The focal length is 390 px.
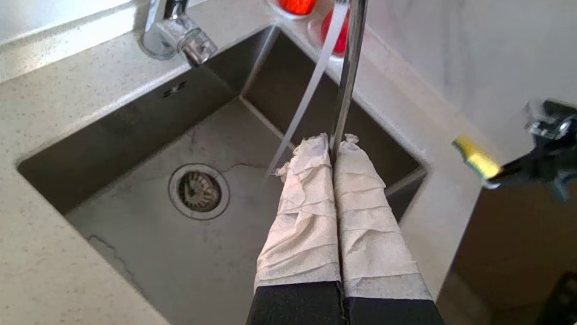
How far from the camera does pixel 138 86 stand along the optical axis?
0.56m

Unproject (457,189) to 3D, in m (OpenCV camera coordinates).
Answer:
(0.314, 0.050, 0.728)

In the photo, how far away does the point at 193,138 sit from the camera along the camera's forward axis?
0.83 meters

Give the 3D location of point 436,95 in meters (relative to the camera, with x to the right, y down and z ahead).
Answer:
(0.300, -0.136, 0.798)

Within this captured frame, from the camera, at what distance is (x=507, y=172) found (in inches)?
22.79

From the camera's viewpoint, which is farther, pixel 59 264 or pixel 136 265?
pixel 136 265

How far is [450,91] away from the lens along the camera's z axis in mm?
781

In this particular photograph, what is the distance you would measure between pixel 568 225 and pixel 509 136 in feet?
2.73

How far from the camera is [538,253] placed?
1.46m

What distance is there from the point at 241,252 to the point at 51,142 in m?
0.40

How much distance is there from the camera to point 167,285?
2.182 feet

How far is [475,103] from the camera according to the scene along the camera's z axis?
76.5 cm

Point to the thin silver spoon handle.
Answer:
[351,36]

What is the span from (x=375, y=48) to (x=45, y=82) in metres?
0.60

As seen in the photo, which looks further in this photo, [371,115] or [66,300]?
[371,115]

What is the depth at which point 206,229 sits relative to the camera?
748mm

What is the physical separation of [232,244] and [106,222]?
0.23 metres

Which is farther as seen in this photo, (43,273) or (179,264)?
(179,264)
